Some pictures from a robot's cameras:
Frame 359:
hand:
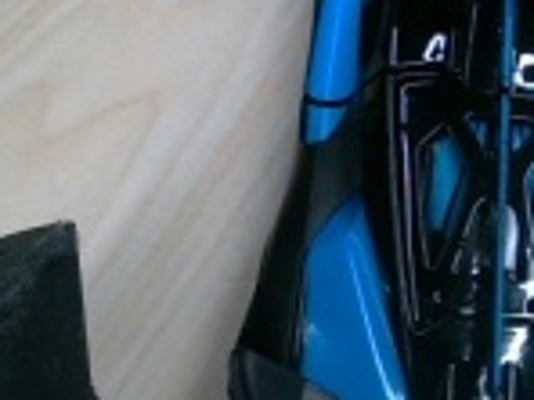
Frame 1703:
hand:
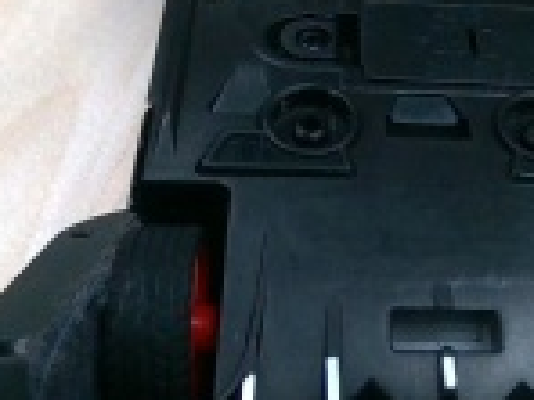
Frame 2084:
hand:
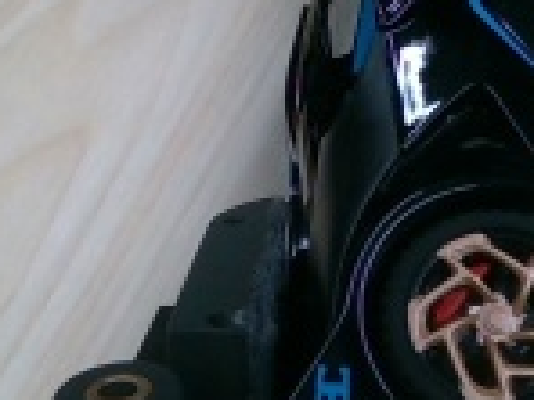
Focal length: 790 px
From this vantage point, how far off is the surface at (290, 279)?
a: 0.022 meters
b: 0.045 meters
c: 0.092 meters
c
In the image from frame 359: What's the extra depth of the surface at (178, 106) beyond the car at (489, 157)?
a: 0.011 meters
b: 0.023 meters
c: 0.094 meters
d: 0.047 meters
d
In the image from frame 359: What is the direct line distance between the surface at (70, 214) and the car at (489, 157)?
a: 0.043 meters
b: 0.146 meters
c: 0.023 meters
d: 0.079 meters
d
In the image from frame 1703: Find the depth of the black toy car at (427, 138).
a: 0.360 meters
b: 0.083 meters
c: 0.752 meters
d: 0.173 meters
b
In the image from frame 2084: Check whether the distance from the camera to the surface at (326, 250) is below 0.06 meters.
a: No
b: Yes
a
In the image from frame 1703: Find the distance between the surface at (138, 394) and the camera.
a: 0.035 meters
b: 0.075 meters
b
